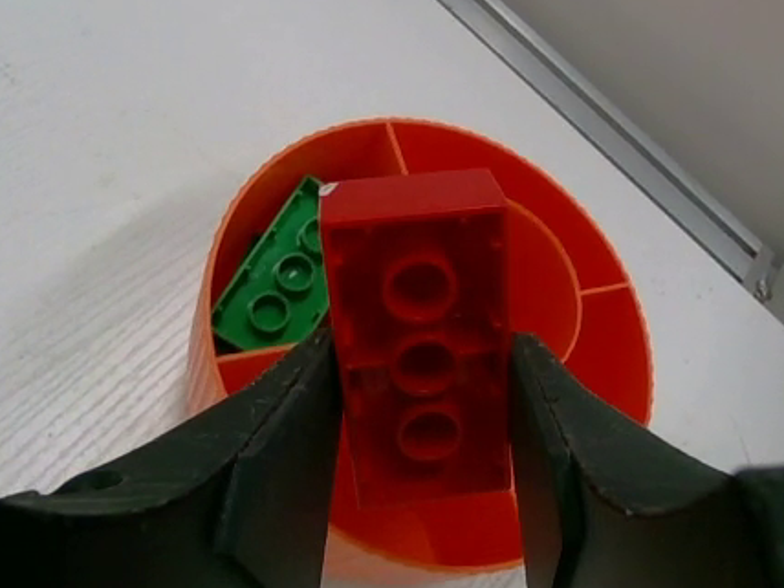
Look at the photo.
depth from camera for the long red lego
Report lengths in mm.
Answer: ~117 mm.
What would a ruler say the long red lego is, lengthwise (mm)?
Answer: ~62 mm.
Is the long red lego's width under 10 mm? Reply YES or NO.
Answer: NO.
